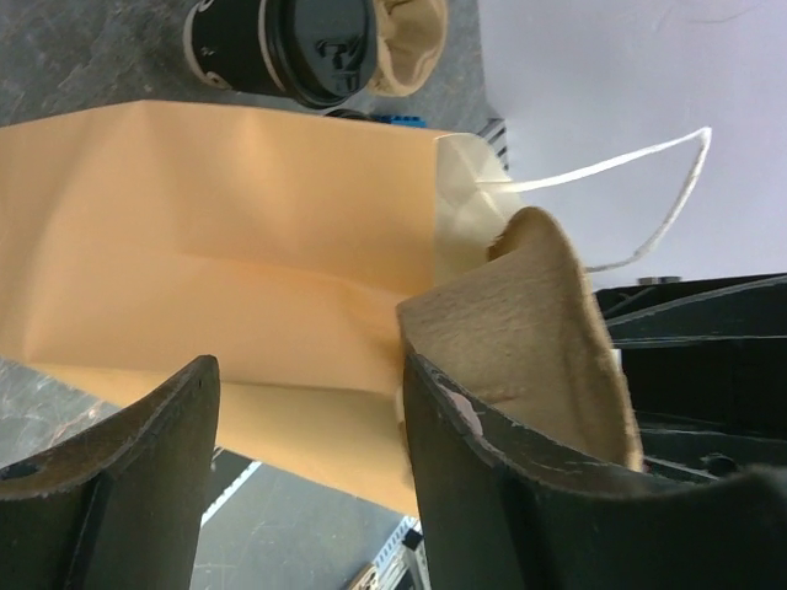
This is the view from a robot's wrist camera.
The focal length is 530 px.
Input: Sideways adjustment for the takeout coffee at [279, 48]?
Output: 1.7 centimeters left.
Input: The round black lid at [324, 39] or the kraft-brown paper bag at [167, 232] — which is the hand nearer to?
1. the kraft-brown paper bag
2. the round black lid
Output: 1. the kraft-brown paper bag
